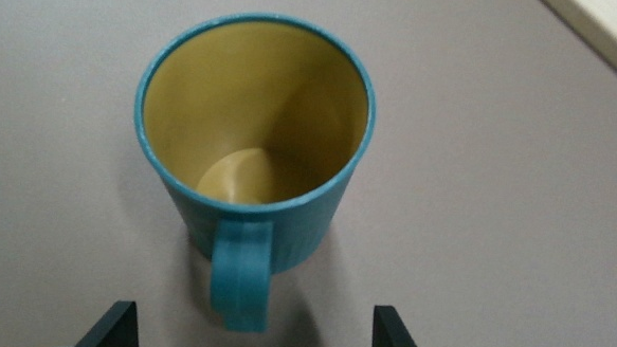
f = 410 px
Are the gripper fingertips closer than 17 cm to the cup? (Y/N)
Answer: Y
